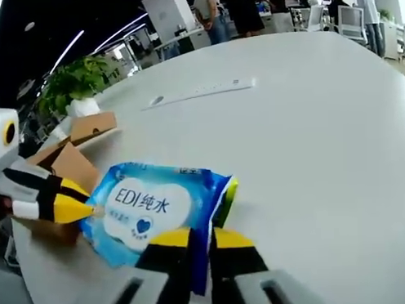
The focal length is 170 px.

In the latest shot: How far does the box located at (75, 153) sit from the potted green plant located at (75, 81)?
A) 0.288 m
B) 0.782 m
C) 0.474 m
C) 0.474 m
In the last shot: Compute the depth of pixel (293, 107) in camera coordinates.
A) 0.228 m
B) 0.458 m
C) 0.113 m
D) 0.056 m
A) 0.228 m
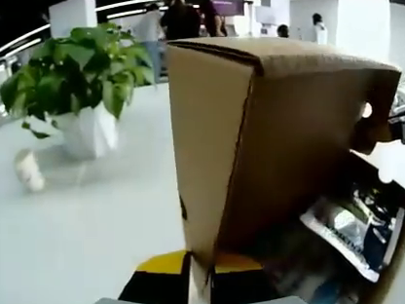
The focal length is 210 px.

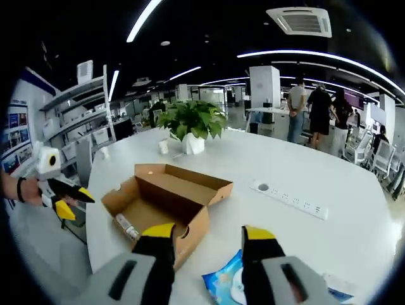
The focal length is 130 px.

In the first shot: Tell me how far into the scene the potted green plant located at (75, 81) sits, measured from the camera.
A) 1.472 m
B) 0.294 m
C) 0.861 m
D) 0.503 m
D) 0.503 m
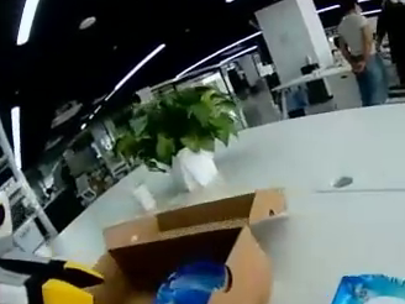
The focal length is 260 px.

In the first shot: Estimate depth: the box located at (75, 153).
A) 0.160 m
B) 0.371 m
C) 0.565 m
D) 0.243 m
D) 0.243 m
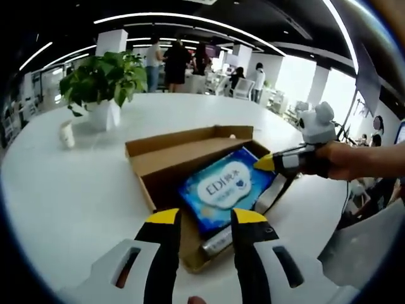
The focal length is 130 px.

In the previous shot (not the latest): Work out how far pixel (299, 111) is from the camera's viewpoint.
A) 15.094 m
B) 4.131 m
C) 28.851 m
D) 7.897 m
B) 4.131 m
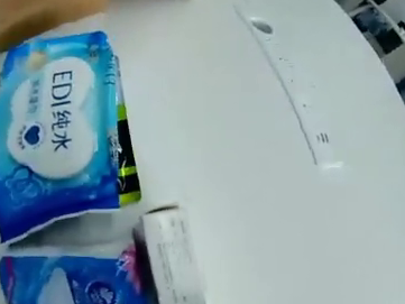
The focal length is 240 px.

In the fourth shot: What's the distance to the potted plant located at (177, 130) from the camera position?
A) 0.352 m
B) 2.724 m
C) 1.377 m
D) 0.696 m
D) 0.696 m
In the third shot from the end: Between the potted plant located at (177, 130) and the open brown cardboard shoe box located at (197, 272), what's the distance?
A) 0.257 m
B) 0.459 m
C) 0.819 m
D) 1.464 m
B) 0.459 m
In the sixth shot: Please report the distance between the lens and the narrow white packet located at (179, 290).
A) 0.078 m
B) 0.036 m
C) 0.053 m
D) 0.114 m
D) 0.114 m
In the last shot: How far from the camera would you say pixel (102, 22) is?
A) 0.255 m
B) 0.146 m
A) 0.255 m
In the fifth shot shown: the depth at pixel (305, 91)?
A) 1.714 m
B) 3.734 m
B) 3.734 m
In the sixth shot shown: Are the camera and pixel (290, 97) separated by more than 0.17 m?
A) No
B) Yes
B) Yes
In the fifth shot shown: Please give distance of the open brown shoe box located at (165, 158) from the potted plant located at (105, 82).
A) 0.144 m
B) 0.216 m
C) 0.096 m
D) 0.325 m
D) 0.325 m
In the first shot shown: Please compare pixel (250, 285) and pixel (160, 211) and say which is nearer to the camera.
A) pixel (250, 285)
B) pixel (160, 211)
A) pixel (250, 285)
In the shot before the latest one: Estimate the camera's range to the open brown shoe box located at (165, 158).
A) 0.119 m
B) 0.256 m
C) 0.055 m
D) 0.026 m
B) 0.256 m
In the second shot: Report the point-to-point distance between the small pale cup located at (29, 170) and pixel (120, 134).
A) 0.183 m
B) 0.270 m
B) 0.270 m
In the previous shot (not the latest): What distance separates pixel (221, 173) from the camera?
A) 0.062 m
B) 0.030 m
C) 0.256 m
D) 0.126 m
C) 0.256 m
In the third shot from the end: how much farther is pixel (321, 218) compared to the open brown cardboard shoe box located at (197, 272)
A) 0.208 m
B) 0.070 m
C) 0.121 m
B) 0.070 m
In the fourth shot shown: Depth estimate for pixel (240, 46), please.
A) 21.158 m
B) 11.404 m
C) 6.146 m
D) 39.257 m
C) 6.146 m
